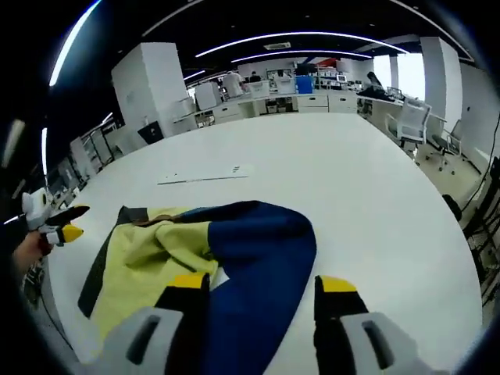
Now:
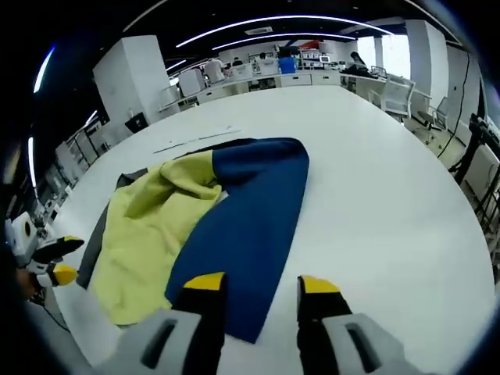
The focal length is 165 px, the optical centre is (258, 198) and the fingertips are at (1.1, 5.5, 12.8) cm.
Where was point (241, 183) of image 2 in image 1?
[240, 263]
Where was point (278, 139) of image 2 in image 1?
[283, 213]
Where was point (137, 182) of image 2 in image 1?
[134, 231]
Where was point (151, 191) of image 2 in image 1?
[148, 251]
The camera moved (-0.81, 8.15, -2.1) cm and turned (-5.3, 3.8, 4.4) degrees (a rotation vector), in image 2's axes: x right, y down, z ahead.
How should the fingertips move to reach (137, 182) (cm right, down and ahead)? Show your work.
Match in image 1: (134, 231)
Lens distortion: too large to triangulate
Depth by eye ~ 21.4 cm
Right of the camera ~ -19.7 cm
Down from the camera ~ -2.7 cm
From the fingertips = (right, down, depth) - fingertips = (-19.7, -2.7, 21.4) - (1.1, 5.5, 12.8) = (-20.8, -8.2, 8.6) cm
Would closing now pinch that exact spot? no
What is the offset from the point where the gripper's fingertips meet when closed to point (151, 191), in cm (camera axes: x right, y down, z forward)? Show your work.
Match in image 1: (148, 251)
Lens distortion: too large to triangulate
Depth by eye ~ 20.9 cm
Right of the camera ~ -15.9 cm
Down from the camera ~ -1.1 cm
From the fingertips = (right, down, depth) - fingertips = (-15.9, -1.1, 20.9) - (1.1, 5.5, 12.8) = (-17.0, -6.6, 8.1) cm
Would closing now pinch that exact spot? no
